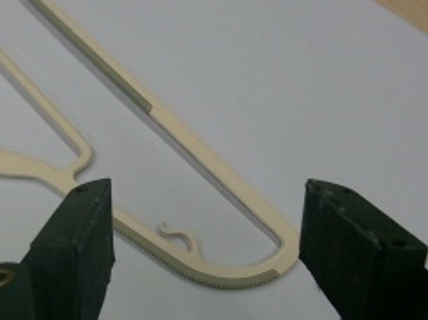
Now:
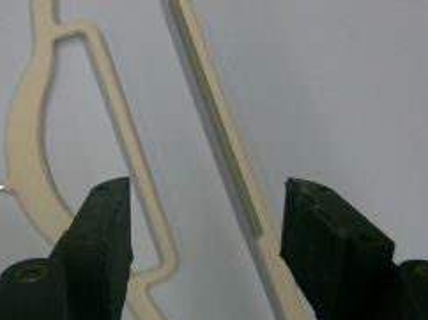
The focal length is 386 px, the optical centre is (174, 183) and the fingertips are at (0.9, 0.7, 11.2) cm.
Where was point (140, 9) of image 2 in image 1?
[2, 3]
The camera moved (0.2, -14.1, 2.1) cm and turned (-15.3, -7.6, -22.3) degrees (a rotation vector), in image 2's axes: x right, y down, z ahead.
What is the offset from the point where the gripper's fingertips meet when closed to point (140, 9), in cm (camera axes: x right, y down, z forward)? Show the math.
Same point in image 1: (2, 3)
Lens distortion: small
With the camera's turn undone = (2, 3) rotated by (15.3, 7.6, 22.3) degrees = (145, -186)
Parallax in y = -186 - 9 = -195 px
Pixels from centre = -186 - 183 = -369 px
Depth = (focal length * move down - pixels from centre * move ahead) / parallax = (386 * (-14.1) - (-369) * 2.1) / (-195) = (-5442.6 - (-774.9)) / (-195) = -4667.7 / (-195) = 23.9 cm
Right of the camera = (x - centre x) * depth / focal length = (140 - 174) * 23.9 / 386 = -2.1 cm
Down from the camera = (y - centre y) * depth / focal length = (9 - 183) * 23.9 / 386 = -10.8 cm
Offset = (right, down, depth) - fingertips = (-2.1, -10.8, 23.9) - (0.9, 0.7, 11.2) = (-3.0, -11.5, 12.7) cm
Between the fingers? no
